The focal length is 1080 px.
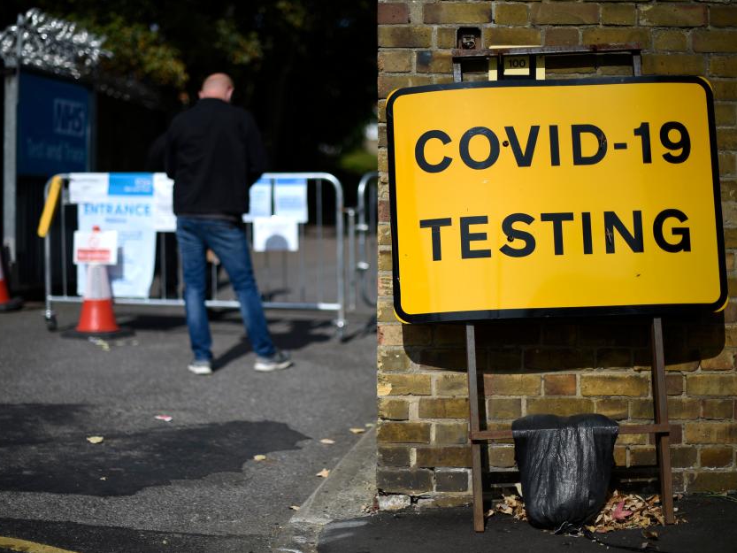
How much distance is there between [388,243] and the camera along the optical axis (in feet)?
15.0

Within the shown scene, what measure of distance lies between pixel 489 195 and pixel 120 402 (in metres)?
3.51

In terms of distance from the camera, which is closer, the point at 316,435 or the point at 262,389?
the point at 316,435

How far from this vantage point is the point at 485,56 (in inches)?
173

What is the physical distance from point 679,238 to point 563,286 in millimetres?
514

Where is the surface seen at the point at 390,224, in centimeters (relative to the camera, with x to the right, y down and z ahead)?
(9, -22, 447)

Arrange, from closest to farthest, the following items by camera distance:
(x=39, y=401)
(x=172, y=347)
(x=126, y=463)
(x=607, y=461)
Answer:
(x=607, y=461), (x=126, y=463), (x=39, y=401), (x=172, y=347)

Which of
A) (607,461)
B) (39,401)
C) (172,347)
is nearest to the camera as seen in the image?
(607,461)

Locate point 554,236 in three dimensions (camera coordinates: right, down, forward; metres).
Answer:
(0.75, -0.16, 4.38)

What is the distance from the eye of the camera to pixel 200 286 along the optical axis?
777 cm

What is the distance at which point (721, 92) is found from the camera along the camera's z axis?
4552 mm

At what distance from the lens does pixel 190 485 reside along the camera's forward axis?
520 cm

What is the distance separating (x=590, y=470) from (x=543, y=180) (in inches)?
46.1

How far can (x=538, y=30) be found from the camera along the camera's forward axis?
4.48 m

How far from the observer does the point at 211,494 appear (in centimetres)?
508

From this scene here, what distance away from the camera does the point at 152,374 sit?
308 inches

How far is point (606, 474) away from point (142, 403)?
3.54m

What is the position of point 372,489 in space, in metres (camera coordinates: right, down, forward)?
(0.02, 0.97, 4.93)

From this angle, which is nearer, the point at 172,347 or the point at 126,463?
the point at 126,463

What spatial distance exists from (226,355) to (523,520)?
4.61m

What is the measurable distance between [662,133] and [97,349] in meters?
5.67

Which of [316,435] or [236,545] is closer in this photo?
[236,545]

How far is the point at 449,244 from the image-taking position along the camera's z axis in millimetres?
4370
